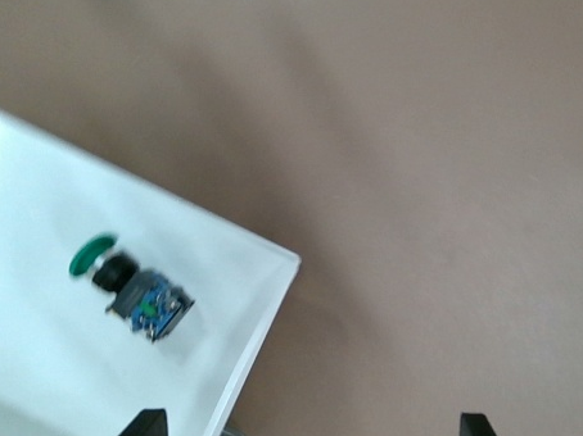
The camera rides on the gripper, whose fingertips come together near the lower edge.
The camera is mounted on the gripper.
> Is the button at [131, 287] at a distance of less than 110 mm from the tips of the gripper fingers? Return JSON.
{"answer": false}
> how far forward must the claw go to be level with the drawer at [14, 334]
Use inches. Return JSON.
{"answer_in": 7.9}
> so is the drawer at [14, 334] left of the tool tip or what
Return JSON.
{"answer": true}
